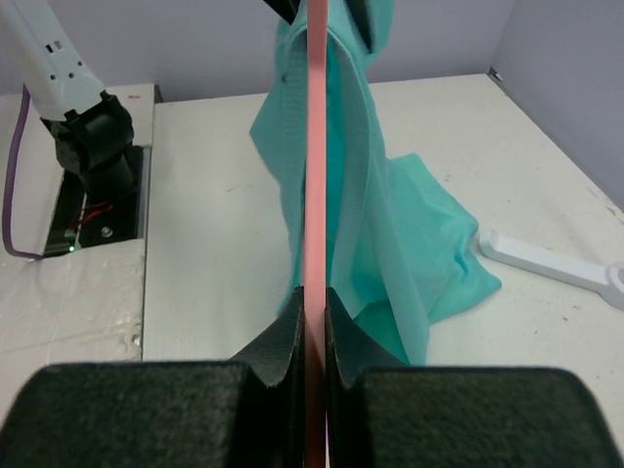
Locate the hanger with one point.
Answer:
(315, 175)

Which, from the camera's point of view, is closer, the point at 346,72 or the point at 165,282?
the point at 346,72

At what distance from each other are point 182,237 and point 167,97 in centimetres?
39.6

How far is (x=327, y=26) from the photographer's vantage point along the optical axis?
142mm

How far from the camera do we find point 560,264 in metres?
0.49

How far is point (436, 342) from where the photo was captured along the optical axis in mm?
439

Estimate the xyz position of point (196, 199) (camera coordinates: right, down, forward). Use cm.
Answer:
(-18.2, -6.0, 56.6)

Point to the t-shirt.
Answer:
(390,224)

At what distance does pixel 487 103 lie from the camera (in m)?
0.77

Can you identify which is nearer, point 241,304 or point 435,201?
point 241,304

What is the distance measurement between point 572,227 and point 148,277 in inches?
23.61

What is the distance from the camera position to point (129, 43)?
67.7cm

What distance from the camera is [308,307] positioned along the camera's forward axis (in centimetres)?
11.9

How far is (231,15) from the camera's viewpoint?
0.68 m

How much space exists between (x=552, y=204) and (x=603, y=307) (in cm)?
18.3

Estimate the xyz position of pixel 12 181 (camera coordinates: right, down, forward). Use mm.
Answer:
(-452, -85, 556)

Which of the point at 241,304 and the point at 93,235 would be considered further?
the point at 93,235

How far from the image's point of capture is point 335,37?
5.84 inches

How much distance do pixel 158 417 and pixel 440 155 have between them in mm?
684
